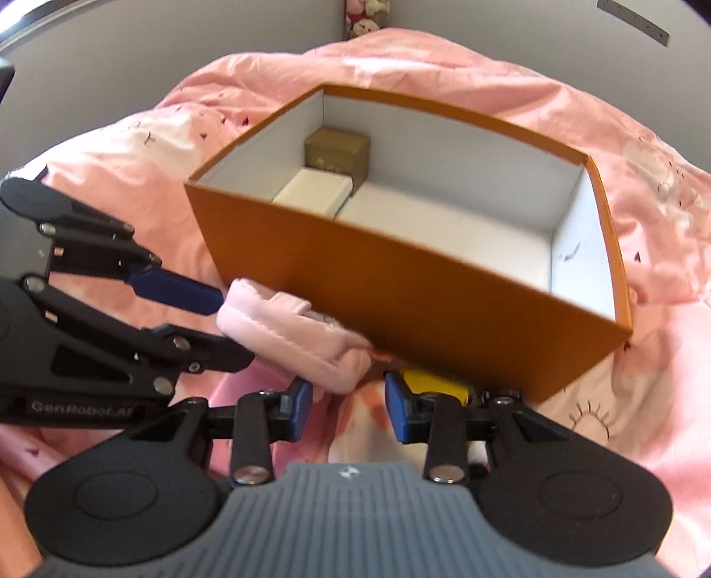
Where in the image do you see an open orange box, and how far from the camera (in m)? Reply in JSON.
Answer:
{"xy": [400, 285], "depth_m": 0.188}

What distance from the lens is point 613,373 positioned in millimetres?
228

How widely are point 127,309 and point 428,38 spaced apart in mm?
1056

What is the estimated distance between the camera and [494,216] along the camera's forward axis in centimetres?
34.8

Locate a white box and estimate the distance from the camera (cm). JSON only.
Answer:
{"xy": [313, 194], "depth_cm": 32.2}

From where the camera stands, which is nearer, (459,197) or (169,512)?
(169,512)

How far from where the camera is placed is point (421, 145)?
326mm

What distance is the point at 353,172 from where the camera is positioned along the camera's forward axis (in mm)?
335

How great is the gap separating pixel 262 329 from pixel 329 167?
0.809 ft

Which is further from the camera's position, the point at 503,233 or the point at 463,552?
the point at 503,233

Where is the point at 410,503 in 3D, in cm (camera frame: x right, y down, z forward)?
(1.0, 3.4, 4.7)

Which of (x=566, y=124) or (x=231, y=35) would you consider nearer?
(x=566, y=124)

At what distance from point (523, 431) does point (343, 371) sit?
83 mm

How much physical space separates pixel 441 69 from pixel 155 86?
1.183m

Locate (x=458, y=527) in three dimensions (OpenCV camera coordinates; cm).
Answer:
(1.7, 3.5, 4.0)

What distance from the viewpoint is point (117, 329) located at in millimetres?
92

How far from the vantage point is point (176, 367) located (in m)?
0.111

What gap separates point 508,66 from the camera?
2.137 feet

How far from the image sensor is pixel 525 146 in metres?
0.274

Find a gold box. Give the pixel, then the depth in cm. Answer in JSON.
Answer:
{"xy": [338, 154], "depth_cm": 32.5}
